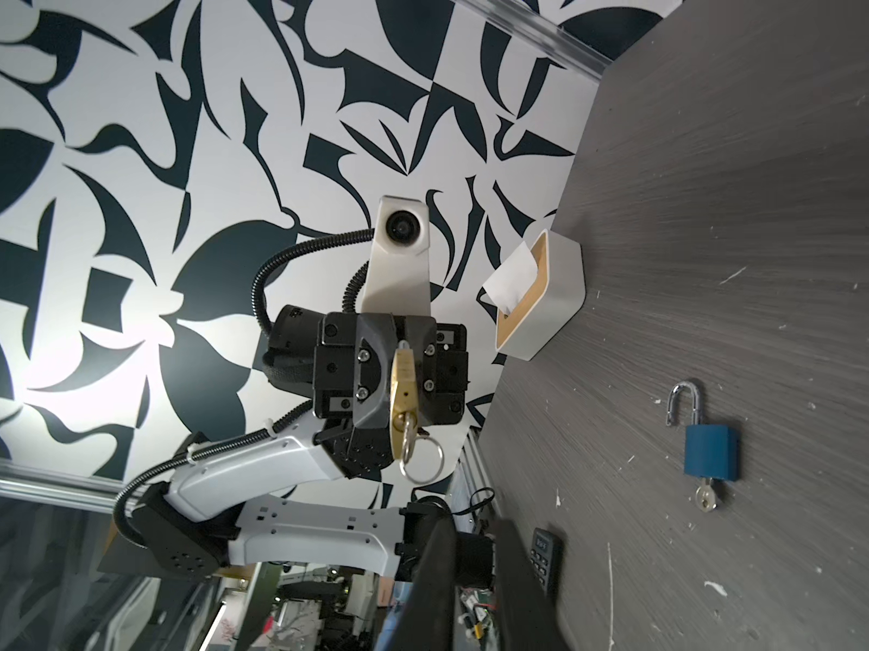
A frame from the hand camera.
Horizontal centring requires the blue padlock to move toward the left.
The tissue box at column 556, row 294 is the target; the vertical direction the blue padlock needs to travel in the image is up.
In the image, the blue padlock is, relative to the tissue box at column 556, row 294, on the right.
